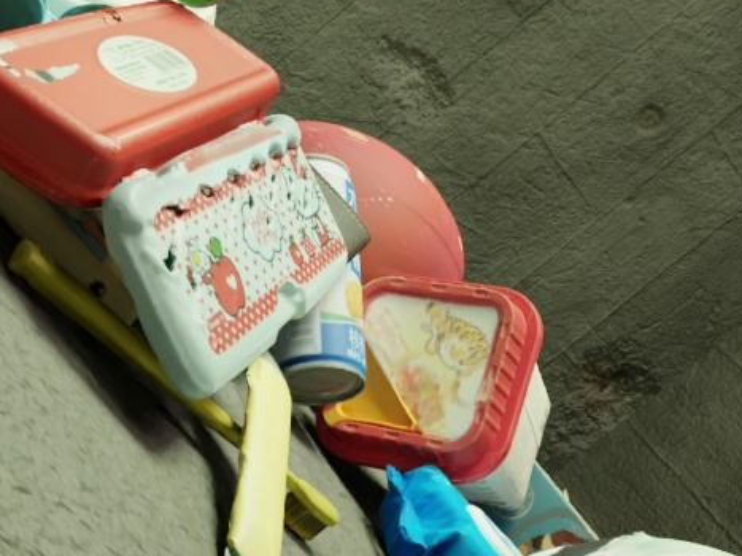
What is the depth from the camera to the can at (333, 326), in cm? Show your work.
Edge pixels: (319, 153), (317, 406)
True size across the view: about 14.1 cm
Size in the image = sqrt((319 - 317)^2 + (406 - 153)^2) = 253 px
Focal length: about 1460 px
Distance = focal length * true size / size in the image = 1460 * 14.1 / 253 = 81.4 cm
